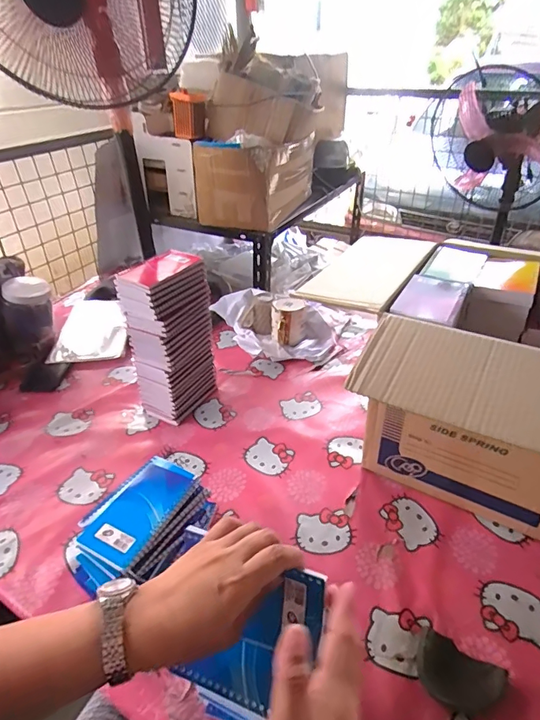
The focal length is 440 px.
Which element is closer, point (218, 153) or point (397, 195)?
point (218, 153)

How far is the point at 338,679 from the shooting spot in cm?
28.4

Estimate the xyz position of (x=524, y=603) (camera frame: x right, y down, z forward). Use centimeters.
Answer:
(32.3, 30.9, 55.7)

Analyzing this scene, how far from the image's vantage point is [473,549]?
617 millimetres

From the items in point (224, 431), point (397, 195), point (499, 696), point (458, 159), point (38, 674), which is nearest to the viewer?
point (38, 674)

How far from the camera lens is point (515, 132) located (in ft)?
4.16

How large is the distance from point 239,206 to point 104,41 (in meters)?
0.47

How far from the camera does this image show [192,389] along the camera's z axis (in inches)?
33.41

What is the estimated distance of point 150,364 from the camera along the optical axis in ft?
2.53

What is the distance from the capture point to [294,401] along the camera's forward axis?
87.6 cm

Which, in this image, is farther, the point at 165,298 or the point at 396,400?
the point at 165,298

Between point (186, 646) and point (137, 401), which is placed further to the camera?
point (137, 401)

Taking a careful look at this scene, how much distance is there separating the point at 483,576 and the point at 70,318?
1.10m

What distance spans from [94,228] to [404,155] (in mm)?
1323

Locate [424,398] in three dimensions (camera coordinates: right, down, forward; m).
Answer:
(0.168, 0.042, 0.476)

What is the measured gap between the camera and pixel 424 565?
59.9cm

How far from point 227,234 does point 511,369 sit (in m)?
0.93

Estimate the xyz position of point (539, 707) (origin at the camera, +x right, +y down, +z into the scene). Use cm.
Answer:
(28.4, 36.7, 46.3)

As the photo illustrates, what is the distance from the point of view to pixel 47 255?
3.959ft

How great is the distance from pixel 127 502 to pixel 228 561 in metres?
0.27

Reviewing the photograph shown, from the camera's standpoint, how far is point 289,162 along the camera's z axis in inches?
48.06

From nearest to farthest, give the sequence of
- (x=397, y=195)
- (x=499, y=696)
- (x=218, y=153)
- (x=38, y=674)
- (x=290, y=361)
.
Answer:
(x=38, y=674)
(x=499, y=696)
(x=290, y=361)
(x=218, y=153)
(x=397, y=195)

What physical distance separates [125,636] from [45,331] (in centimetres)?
86.1
